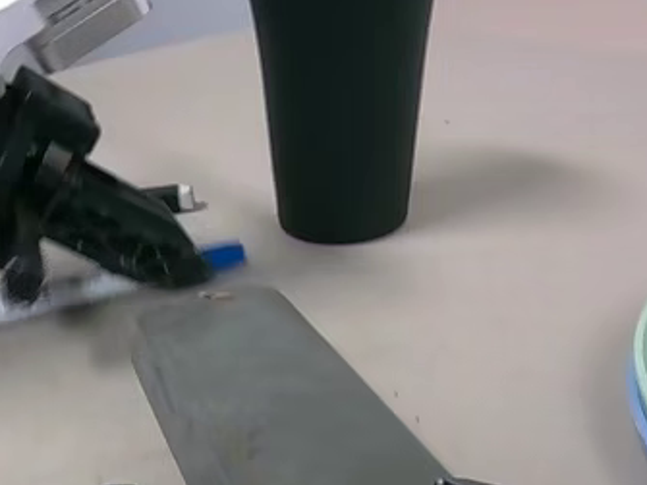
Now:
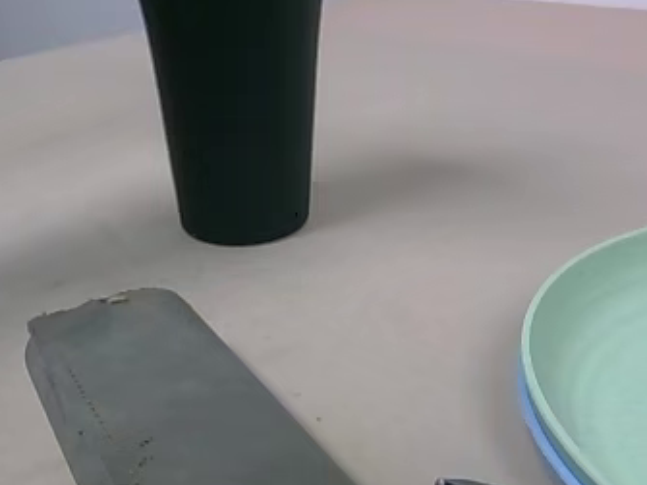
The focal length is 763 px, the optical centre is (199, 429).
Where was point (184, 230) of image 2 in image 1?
[282, 229]
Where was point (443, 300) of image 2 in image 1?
[548, 305]
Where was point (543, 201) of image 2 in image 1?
out of view
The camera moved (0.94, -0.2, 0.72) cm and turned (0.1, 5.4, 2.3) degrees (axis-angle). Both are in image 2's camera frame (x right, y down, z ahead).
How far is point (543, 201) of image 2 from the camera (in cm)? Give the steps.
Match in image 1: out of view, so can't triangulate
Depth ≈ 34.5 cm
